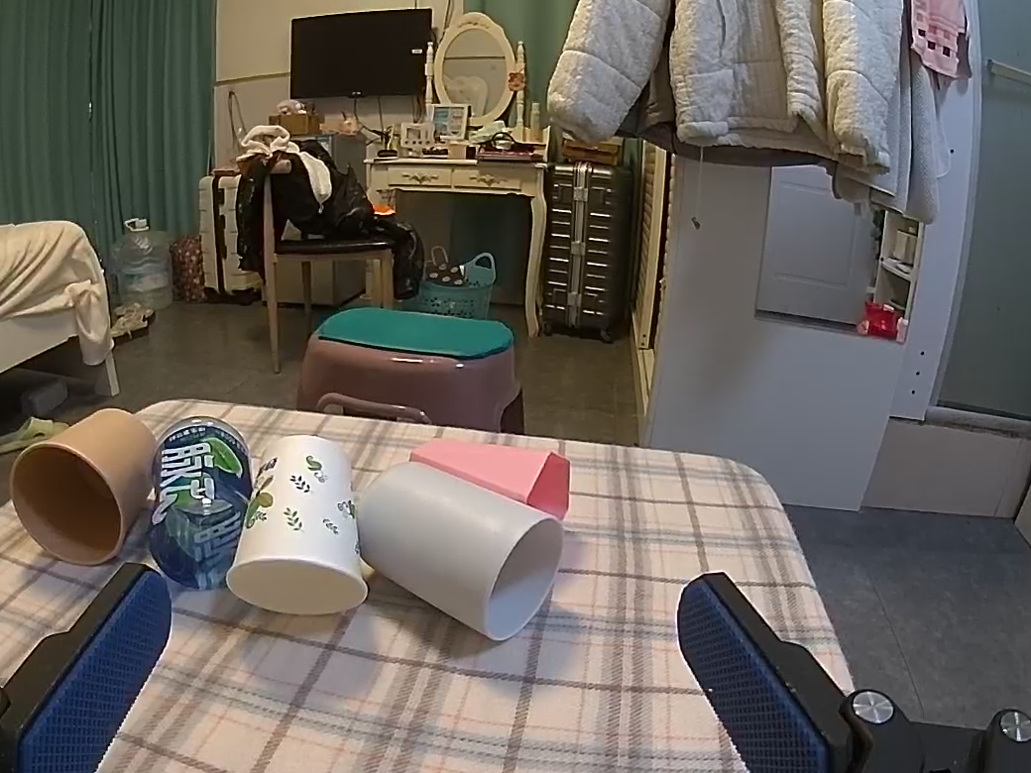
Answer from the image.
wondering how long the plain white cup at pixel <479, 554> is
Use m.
0.116 m
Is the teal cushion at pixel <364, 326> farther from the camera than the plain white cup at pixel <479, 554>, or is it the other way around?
the teal cushion
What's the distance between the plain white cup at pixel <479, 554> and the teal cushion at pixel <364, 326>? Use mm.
738 mm
